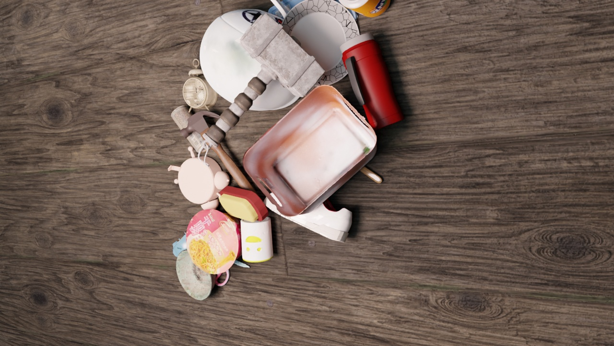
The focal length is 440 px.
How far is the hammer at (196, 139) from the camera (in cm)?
118.4
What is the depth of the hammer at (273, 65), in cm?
92.6
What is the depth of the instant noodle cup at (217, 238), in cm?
123.0
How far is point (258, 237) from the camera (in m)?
1.135
